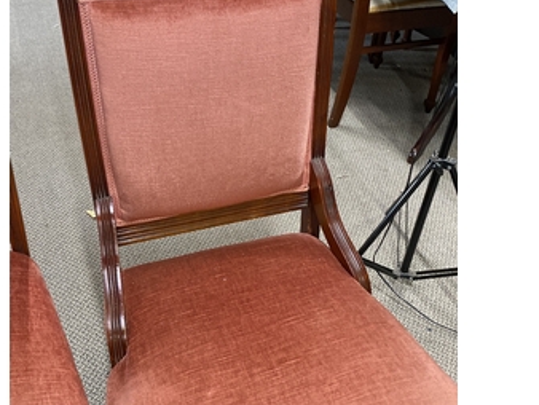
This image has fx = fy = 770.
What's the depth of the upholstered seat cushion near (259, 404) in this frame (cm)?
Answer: 116.3
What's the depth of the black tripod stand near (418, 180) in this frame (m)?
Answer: 1.674
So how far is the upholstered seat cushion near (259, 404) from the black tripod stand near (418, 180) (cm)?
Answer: 72.0
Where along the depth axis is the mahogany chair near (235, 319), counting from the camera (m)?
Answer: 1.293
